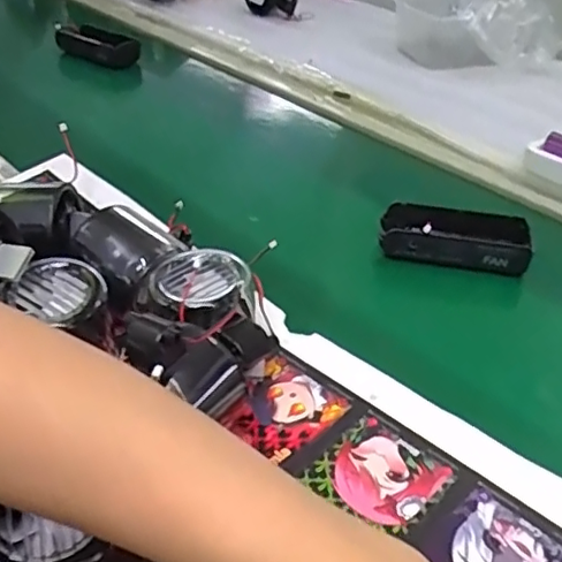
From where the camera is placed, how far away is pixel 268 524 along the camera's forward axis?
7.62 inches

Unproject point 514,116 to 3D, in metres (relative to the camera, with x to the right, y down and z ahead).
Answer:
(0.256, -0.181, 0.717)

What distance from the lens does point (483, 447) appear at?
331 mm

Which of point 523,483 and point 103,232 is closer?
point 523,483

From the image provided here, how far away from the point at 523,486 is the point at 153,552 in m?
0.190

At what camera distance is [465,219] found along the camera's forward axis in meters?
0.492

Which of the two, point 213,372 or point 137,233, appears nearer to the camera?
point 213,372

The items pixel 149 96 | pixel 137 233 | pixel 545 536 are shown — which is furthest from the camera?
pixel 149 96

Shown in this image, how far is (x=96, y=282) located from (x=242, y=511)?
19.1cm

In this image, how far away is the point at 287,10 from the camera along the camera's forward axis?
35.19 inches

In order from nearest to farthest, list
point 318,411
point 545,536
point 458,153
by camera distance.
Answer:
point 545,536
point 318,411
point 458,153

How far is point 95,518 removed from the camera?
196 millimetres

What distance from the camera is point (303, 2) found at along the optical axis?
2.931 ft

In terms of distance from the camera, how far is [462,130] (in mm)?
730

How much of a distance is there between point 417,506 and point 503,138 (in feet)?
1.700

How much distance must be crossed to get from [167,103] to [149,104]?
23 mm

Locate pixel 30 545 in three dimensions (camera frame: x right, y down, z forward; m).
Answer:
(-0.092, 0.097, 0.243)

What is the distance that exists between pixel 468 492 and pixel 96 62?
68.3 cm

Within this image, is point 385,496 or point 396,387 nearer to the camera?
point 385,496

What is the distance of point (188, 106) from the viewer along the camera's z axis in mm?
803

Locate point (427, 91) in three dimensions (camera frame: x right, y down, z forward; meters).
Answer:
(0.172, -0.222, 0.763)

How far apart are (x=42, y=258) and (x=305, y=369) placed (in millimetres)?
159

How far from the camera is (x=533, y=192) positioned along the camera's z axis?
1.811 feet
